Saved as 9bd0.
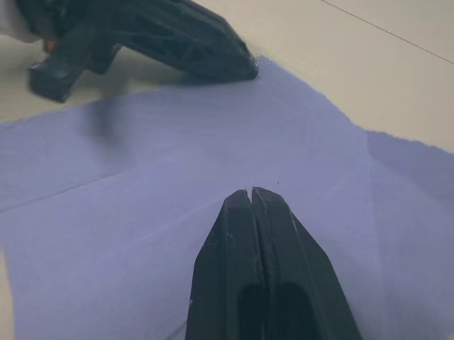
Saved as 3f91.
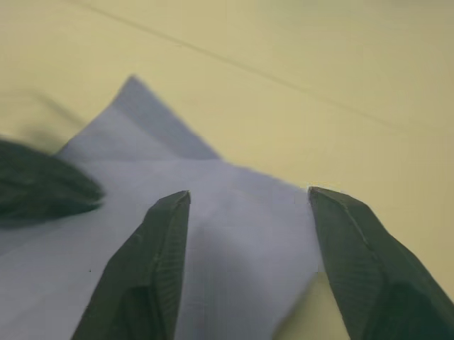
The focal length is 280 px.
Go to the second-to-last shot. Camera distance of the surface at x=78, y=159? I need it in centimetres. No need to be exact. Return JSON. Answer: {"answer_cm": 12}
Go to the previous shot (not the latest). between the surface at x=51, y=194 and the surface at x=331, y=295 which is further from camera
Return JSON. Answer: {"answer": "surface at x=51, y=194"}
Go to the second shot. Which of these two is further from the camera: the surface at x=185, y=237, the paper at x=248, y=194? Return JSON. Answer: {"answer": "paper at x=248, y=194"}
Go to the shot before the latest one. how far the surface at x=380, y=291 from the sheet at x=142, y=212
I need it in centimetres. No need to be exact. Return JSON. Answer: {"answer_cm": 9}
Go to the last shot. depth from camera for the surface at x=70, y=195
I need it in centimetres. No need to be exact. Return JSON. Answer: {"answer_cm": 13}
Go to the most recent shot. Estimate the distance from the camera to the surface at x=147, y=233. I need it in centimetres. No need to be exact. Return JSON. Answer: {"answer_cm": 7}
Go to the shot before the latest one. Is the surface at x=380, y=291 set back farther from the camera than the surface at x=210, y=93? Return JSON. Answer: {"answer": false}
